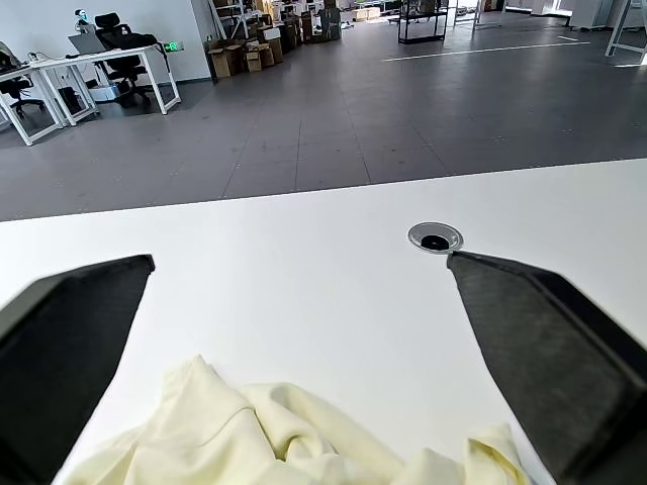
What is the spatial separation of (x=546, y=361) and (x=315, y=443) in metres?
0.22

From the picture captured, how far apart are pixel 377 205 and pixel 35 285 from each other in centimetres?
45.3

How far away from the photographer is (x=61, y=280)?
6.6 centimetres

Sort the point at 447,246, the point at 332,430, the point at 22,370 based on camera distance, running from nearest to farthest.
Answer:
the point at 22,370
the point at 332,430
the point at 447,246

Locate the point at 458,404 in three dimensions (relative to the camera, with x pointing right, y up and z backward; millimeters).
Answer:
(108, -119, -243)

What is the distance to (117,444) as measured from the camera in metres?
0.25

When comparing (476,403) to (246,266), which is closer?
(476,403)

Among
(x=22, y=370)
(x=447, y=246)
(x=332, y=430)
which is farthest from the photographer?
(x=447, y=246)

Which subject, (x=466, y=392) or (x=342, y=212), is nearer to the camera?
(x=466, y=392)

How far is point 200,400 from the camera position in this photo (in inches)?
10.71

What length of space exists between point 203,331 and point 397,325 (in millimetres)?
208

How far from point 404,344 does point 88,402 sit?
0.857 ft

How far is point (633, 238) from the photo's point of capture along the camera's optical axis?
0.36 metres

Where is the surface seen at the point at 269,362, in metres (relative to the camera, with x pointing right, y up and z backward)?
(-0.051, -0.104, -0.295)

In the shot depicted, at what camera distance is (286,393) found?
0.876ft

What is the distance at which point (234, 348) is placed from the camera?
1.030 ft

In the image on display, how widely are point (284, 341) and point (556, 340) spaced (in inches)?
10.95

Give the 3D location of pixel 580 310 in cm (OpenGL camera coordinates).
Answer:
(4.7, -1.0, -5.5)

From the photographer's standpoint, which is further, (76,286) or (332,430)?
(332,430)

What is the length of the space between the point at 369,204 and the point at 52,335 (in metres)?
0.46

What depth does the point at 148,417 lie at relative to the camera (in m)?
0.27

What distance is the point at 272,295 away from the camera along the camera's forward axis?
36.4 centimetres

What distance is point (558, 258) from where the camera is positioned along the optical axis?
1.160ft
